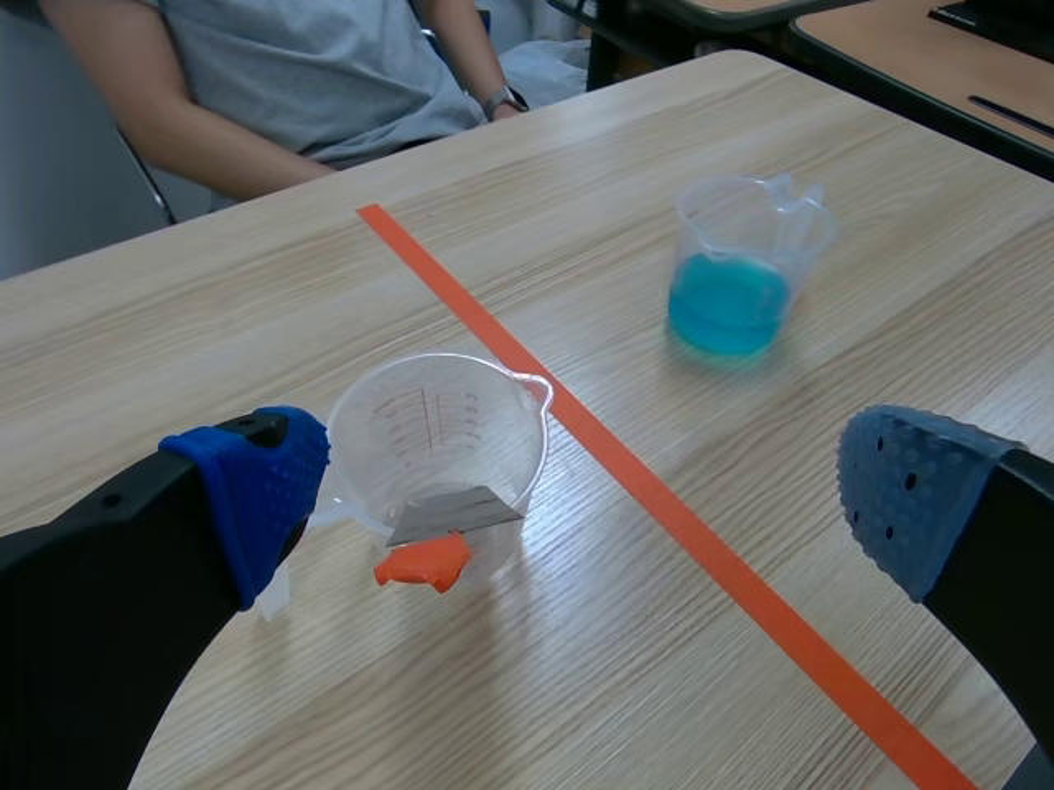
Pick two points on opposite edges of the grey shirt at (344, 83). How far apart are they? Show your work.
Actual size ≈ 33.6 cm
Endpoints: (188, 83), (457, 83)
Apparent size = 457 - 188 = 269 px
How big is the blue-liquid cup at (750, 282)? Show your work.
Actual size ≈ 11.3 cm
Endpoints: (745, 353), (759, 179)
Apparent size = sqrt((759 - 745)^2 + (353 - 179)^2) = 175 px
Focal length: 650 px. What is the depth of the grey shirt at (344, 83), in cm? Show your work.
Distance = focal length * actual size / apparent size = 650 * 33.6 / 269 = 81.2 cm
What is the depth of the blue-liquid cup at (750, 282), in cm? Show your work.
Distance = focal length * actual size / apparent size = 650 * 11.3 / 175 = 42.0 cm
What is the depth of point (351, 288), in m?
0.462
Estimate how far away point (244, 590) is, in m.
0.094
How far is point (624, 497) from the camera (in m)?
0.356
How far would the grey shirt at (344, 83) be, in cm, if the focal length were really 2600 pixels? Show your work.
Distance = focal length * actual size / apparent size = 2600 * 33.6 / 269 = 324.8 cm
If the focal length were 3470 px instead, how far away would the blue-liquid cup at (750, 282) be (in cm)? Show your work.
Distance = focal length * actual size / apparent size = 3470 * 11.3 / 175 = 224.1 cm
